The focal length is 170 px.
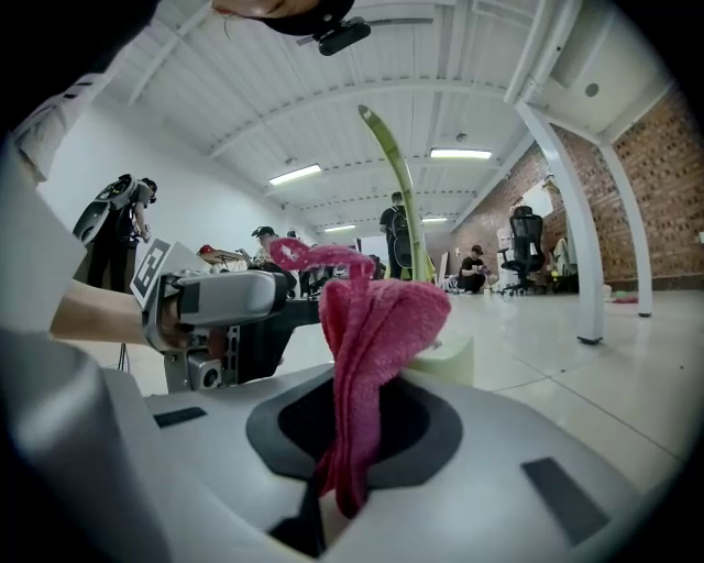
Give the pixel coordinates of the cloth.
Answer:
(369, 342)

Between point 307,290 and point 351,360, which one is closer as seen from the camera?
point 351,360

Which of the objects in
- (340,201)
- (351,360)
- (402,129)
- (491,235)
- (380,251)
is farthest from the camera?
(380,251)

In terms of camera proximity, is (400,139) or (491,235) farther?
(491,235)

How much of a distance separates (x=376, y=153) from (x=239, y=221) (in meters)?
3.255

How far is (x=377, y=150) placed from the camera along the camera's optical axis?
279.7cm

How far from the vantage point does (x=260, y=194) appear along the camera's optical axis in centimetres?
365.4

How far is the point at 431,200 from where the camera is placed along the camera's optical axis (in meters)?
4.576

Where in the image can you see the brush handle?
[408, 202]

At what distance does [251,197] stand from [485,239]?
6038mm

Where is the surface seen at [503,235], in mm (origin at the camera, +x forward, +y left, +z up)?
(2678, -2999, 921)

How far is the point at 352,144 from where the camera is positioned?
2648mm

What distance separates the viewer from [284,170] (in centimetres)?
320.6

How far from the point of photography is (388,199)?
15.501 ft

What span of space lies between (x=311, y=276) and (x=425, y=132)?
3.531 meters

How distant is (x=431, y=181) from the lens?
3737 mm

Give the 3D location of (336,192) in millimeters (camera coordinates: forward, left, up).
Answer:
(4321, 581, 2471)

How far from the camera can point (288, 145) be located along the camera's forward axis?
2.506 metres

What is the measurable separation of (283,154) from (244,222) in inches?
67.05
